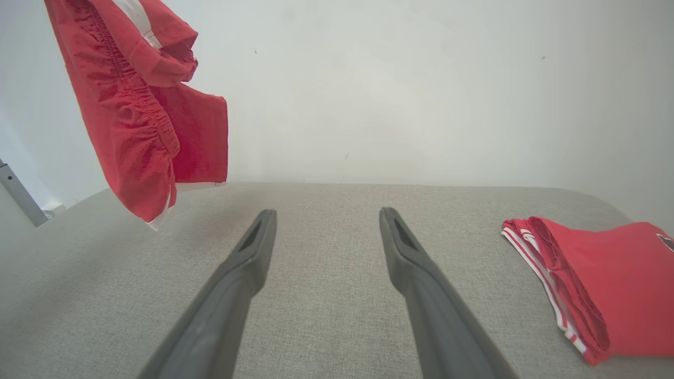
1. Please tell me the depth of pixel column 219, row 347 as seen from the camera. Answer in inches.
2.3 inches
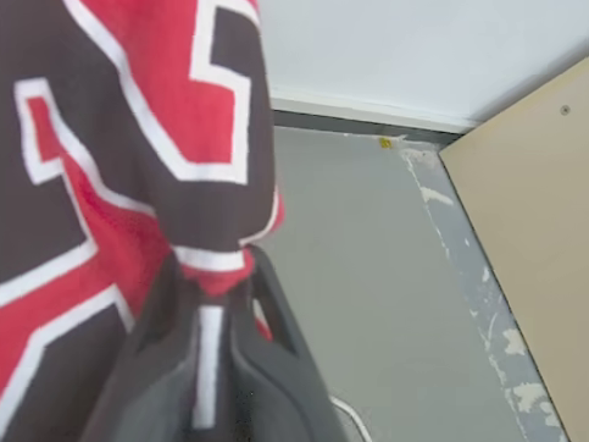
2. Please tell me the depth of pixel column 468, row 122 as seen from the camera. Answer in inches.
40.2 inches
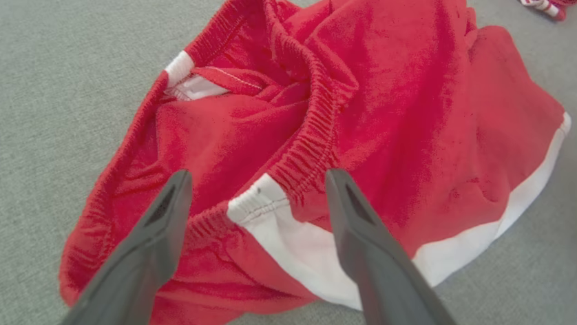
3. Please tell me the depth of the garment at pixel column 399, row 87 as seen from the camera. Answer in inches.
7.1 inches
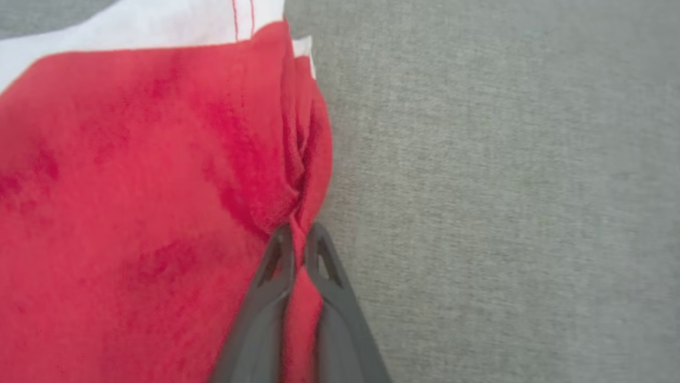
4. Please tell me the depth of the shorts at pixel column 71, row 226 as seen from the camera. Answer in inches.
4.0 inches
